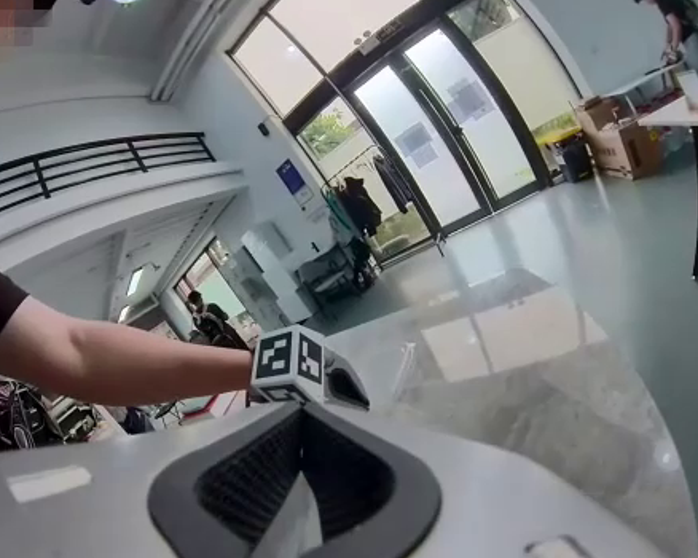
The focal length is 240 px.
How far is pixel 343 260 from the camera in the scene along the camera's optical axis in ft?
11.145

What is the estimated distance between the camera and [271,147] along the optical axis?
3.102 metres

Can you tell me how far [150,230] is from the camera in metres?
2.842

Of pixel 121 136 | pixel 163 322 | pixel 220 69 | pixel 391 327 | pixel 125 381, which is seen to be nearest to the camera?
pixel 125 381

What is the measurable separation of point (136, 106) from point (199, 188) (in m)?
2.104

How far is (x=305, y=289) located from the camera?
355.5cm

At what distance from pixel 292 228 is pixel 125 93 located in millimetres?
3631

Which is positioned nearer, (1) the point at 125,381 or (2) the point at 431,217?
(1) the point at 125,381

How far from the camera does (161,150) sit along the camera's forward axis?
2.576m

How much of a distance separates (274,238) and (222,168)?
52.78 inches

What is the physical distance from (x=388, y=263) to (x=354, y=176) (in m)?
1.370

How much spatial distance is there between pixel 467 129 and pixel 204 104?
12.963ft

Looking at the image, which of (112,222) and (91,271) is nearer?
(112,222)

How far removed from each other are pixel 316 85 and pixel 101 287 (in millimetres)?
4743

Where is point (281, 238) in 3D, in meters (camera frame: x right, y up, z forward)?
(-1.059, 0.653, 3.671)

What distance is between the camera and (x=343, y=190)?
2959 mm

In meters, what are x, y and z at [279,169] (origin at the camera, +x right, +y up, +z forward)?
(-0.967, 1.600, 3.221)

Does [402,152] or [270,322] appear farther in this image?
[270,322]

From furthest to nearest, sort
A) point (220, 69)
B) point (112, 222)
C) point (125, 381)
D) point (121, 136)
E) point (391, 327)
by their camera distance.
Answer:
point (220, 69), point (121, 136), point (112, 222), point (391, 327), point (125, 381)

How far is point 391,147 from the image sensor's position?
296.5 cm

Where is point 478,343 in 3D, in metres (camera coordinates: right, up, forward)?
(0.222, -0.107, 0.388)

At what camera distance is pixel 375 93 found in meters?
2.699

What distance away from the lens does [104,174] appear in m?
1.813
